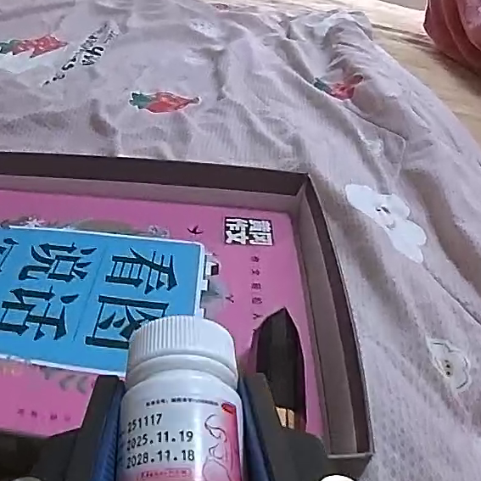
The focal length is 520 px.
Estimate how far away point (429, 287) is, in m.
0.311
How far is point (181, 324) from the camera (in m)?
0.116
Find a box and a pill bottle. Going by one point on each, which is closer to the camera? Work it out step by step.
Box: pixel (346, 342), depth ≈ 22.6 cm
Pill bottle: pixel (181, 431), depth ≈ 9.5 cm
Depths: 9.5 < 22.6
Closer to the camera: pill bottle
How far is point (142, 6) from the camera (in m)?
0.881
